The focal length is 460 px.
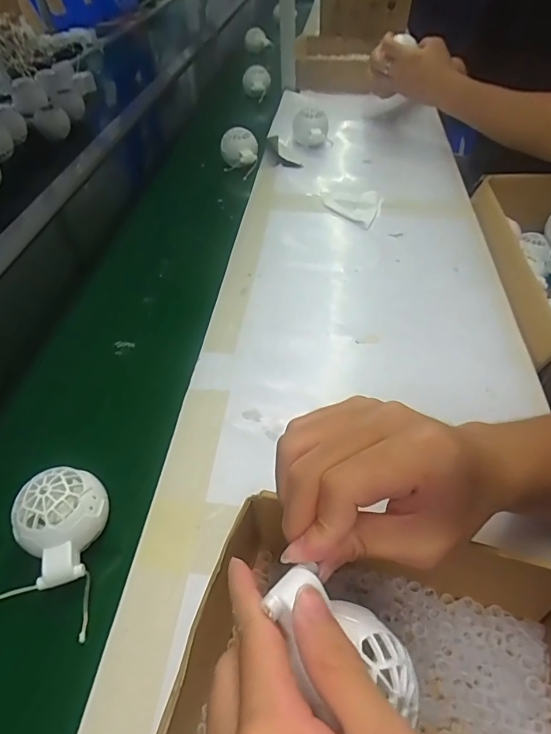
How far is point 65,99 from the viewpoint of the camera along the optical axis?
36.88 inches

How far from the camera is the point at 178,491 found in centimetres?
37.2

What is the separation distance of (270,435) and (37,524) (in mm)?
189

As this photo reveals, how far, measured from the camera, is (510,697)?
10.51 inches

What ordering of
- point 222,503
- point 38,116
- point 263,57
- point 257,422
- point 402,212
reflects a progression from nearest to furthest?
point 222,503, point 257,422, point 402,212, point 38,116, point 263,57

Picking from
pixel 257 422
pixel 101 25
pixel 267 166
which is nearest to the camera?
pixel 257 422

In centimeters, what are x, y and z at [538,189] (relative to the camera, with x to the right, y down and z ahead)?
(40.0, -27.1, 70.1)

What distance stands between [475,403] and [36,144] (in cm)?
88.8

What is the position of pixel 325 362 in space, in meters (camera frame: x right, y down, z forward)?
(0.052, -0.005, 0.483)

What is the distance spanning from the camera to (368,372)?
0.482 meters

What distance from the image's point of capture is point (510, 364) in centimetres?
47.0

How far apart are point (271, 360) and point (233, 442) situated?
0.110 metres

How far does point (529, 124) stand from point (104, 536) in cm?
72.9

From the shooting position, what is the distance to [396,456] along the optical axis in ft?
0.635

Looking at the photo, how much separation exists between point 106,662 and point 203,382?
0.785ft

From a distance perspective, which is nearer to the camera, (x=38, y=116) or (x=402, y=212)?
(x=402, y=212)

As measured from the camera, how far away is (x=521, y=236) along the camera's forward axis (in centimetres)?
71.3

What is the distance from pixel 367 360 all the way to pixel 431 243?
0.227 meters

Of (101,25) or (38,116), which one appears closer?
(38,116)

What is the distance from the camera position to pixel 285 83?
3.391 ft

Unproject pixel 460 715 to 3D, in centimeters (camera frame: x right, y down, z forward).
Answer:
(10.6, 20.1, 26.5)

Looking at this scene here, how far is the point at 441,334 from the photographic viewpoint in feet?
1.637

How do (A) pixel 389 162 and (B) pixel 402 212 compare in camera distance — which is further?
(A) pixel 389 162
